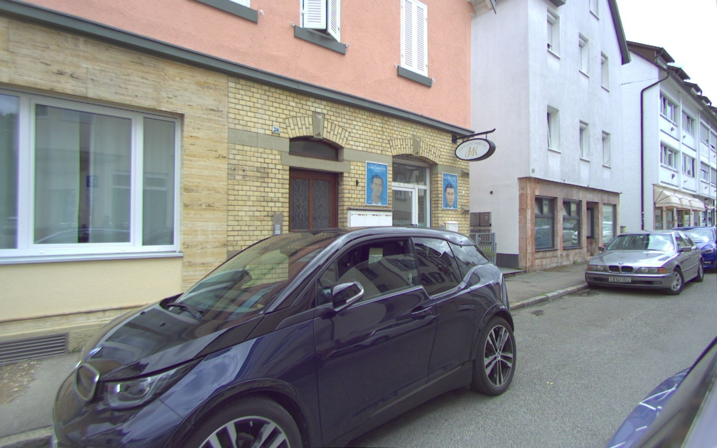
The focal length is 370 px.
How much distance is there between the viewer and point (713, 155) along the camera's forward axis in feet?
92.8

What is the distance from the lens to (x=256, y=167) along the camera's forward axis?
611cm

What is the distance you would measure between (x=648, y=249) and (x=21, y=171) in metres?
12.0

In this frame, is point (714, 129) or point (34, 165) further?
point (714, 129)

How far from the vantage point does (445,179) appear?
9.12 m

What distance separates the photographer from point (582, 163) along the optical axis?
45.6 ft

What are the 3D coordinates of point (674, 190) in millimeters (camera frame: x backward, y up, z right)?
(-20427, 1565, 17694)

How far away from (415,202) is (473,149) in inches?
88.2

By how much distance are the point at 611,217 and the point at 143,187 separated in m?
18.3

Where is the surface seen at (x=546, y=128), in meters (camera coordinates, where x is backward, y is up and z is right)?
(-12.11, 2.86, 6.30)

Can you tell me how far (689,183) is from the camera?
2378cm

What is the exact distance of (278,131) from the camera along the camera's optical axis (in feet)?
20.9

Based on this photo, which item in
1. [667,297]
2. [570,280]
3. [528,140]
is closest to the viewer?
[667,297]

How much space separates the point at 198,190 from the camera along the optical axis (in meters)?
5.55

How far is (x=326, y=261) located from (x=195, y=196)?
2.65m

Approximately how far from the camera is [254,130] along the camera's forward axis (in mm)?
6090

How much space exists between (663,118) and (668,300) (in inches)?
682

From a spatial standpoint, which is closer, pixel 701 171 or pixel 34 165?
pixel 34 165

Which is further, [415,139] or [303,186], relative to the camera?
[415,139]

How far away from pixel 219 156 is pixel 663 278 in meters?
9.45

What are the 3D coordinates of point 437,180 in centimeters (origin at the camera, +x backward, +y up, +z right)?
(-904, 92, 203)

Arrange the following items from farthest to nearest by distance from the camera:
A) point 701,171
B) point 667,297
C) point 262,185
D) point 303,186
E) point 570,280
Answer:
point 701,171 → point 570,280 → point 667,297 → point 303,186 → point 262,185

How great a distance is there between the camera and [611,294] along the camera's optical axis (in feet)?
27.3
